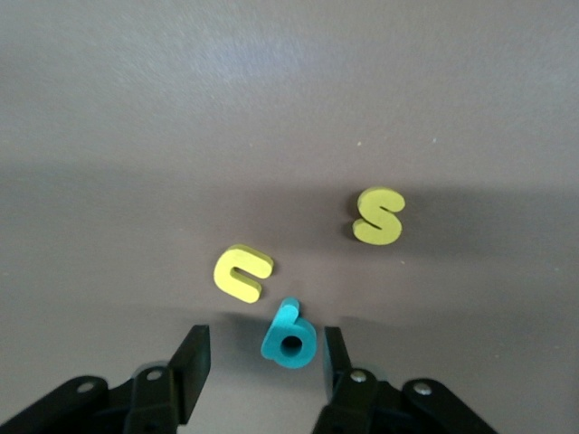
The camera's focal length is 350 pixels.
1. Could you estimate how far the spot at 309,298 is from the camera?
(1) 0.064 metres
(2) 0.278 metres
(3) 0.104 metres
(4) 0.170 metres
(4)
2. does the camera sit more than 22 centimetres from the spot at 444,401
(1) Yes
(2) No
(2)
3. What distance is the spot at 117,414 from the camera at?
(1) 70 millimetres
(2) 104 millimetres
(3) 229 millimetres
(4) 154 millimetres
(2)
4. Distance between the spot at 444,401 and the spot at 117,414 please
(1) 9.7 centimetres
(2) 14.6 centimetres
(1)
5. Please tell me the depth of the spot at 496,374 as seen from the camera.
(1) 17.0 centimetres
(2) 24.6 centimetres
(1)
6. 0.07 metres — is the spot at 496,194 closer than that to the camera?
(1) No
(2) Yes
(1)
